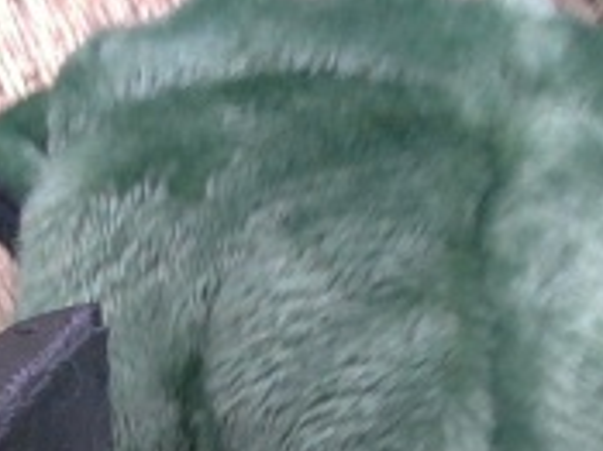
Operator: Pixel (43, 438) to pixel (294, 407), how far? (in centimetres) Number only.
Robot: 5.2
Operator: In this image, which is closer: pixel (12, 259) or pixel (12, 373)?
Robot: pixel (12, 373)
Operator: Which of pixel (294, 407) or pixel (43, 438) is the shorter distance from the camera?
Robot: pixel (43, 438)
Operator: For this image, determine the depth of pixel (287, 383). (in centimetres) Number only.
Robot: 12.2
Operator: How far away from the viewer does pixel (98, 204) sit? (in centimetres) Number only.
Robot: 13.3
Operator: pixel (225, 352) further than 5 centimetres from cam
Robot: yes
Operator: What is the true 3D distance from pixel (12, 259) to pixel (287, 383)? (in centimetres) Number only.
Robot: 8.8
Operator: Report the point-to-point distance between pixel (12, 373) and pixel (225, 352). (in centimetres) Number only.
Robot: 5.4
